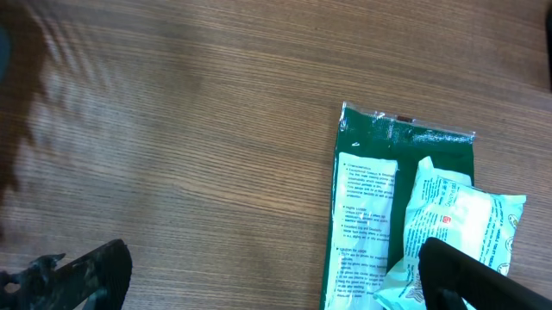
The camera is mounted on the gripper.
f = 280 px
distance camera to the green packet: 24.6 cm
left or right the green packet: right
